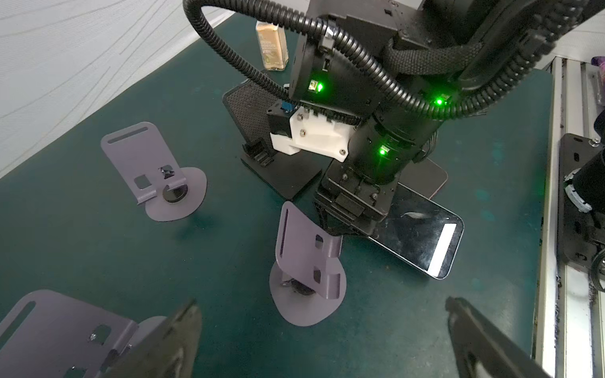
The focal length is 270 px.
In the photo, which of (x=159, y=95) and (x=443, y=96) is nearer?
(x=443, y=96)

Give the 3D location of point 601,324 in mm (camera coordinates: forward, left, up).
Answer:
(251, -293, -124)

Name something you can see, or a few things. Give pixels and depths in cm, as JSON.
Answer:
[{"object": "black stand", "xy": [280, 178], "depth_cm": 38.1}]

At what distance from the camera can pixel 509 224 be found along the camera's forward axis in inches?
12.30

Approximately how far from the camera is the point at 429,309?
0.281 meters

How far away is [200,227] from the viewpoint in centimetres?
36.6

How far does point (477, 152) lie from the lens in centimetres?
36.9

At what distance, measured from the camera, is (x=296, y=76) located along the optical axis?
6.50 inches

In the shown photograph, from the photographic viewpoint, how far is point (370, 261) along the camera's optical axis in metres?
0.314

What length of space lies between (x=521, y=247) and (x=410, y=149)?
21.3 cm

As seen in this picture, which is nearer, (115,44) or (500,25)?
(500,25)

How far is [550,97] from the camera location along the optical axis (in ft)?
1.331

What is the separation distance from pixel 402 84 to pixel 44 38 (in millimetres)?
560

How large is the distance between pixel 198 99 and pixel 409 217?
0.419 meters

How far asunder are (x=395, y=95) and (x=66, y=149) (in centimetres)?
55.1

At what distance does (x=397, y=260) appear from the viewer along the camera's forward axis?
1.018ft

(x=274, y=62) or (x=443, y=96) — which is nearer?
(x=443, y=96)

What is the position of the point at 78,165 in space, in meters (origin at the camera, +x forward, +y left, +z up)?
(0.449, 0.352, 0.036)
